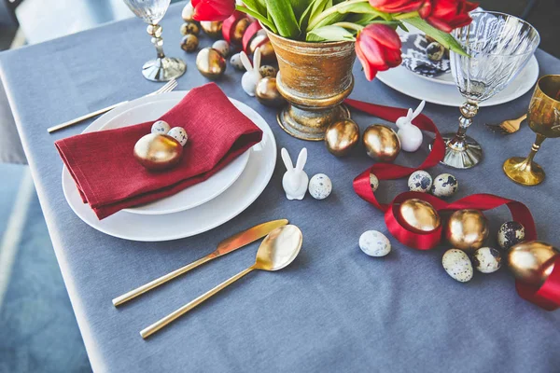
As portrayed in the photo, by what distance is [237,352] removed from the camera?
1.27ft

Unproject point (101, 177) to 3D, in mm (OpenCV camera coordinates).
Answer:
(-197, -10, 469)

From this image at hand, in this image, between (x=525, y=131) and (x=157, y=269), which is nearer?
(x=157, y=269)

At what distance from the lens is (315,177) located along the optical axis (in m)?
0.51

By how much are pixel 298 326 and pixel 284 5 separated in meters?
0.34

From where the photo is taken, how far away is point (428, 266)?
0.45 meters

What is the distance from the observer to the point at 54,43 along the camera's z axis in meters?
0.77

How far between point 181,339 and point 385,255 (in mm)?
225

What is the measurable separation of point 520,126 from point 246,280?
0.45 meters

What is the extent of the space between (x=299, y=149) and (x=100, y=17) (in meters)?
1.58

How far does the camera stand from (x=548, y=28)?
1823mm

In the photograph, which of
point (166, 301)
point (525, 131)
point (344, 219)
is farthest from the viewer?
point (525, 131)

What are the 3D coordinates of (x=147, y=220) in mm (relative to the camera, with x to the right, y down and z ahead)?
(-148, 38, 474)

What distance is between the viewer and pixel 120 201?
451 mm

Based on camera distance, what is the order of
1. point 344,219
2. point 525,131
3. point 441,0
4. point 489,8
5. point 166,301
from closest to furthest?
point 441,0
point 166,301
point 344,219
point 525,131
point 489,8

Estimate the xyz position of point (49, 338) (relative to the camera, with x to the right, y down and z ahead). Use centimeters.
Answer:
(-46, 30, 84)

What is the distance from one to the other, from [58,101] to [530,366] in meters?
0.69

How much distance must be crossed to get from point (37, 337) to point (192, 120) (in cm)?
60

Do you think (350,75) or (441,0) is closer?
(441,0)

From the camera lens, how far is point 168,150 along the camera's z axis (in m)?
0.48

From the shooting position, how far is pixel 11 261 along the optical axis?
98 centimetres

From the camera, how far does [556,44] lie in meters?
1.73

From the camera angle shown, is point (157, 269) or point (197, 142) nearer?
point (157, 269)
